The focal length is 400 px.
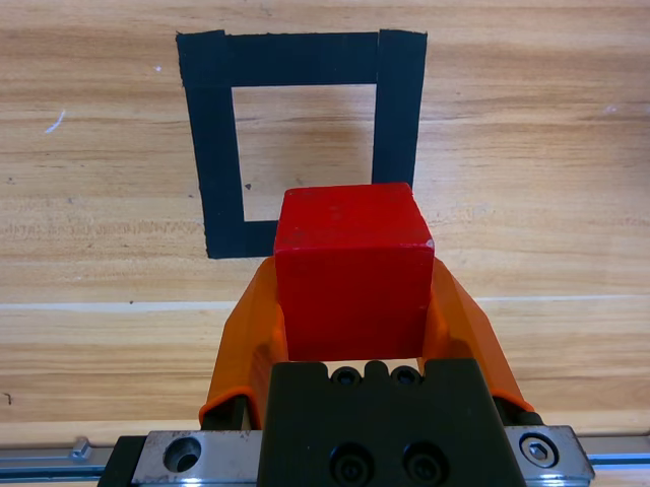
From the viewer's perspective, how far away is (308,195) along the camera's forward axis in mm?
123

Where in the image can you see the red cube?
(350,268)

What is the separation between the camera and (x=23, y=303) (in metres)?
0.216

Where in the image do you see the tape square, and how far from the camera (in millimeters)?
(215, 152), 183 millimeters

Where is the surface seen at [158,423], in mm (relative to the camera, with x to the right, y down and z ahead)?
(-108, 116, 259)

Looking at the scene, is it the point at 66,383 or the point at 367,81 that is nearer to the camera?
the point at 367,81

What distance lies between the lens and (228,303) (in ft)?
0.718

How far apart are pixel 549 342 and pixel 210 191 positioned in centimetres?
21.1

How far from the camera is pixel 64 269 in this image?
20.8cm

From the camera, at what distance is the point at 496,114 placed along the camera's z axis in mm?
177

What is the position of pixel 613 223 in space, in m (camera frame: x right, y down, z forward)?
(0.149, -0.012, 0.203)

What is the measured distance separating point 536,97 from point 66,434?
338 millimetres

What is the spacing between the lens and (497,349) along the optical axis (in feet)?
0.314

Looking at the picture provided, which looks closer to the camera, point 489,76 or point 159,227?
point 489,76

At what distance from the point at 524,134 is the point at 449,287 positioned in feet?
0.356

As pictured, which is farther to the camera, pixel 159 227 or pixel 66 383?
pixel 66 383

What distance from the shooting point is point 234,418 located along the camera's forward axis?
82 millimetres

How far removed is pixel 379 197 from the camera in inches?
4.72

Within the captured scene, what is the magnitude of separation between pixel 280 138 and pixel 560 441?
0.151m
